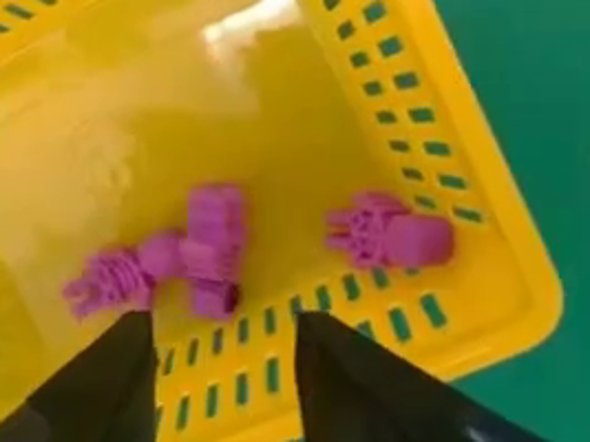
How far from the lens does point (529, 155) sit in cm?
17.7

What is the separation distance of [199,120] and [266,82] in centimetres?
1.8

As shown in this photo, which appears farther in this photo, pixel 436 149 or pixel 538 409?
pixel 538 409

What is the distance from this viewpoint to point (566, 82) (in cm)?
17.4

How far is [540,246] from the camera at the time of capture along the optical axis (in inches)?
4.93

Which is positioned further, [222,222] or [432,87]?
[222,222]

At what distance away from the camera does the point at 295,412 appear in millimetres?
137

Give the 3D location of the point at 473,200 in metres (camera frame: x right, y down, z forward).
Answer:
(0.031, -0.004, 0.134)

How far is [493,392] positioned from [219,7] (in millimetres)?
114

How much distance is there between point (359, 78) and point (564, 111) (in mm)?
48

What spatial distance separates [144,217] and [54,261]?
27 millimetres

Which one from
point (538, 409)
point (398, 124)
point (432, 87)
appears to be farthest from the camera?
point (538, 409)

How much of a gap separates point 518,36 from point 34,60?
11.2 cm

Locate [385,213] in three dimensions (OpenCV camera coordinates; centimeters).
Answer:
(1.9, -0.2, 16.5)

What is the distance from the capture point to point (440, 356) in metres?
0.134

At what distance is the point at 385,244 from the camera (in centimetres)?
16.1

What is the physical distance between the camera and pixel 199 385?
163mm

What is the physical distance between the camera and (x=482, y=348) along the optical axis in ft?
0.431

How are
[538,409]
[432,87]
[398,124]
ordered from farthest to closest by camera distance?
[538,409]
[398,124]
[432,87]

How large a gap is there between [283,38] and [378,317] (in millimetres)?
66

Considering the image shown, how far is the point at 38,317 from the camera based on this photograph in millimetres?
180

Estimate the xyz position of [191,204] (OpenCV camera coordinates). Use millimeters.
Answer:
(-25, -4, 169)
